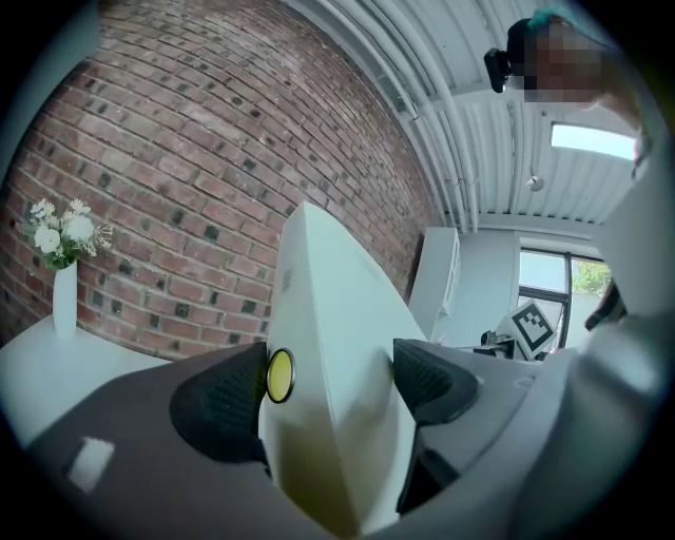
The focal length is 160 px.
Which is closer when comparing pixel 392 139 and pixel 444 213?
pixel 392 139

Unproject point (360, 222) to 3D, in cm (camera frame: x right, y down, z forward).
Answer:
(12.8, -22.7, 77.9)

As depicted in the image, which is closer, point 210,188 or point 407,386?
point 407,386

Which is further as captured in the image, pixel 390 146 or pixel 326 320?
pixel 390 146

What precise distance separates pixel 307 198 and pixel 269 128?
0.29m

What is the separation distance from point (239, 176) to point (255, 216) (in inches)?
5.28

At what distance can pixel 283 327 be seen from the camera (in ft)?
0.29

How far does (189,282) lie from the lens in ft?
1.15

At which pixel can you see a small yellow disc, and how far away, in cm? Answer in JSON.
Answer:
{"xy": [280, 377], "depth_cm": 7.0}

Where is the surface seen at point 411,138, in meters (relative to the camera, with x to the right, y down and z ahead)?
(0.677, -1.131, 1.095)

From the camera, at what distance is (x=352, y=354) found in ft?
0.25

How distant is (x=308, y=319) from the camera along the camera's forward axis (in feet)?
0.26

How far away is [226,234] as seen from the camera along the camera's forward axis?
0.41 meters

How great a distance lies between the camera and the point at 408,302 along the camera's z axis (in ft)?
4.42

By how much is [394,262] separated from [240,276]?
37.31 inches

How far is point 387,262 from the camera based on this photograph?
1004mm

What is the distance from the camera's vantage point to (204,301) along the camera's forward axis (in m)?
0.38

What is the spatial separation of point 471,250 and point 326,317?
8.882ft
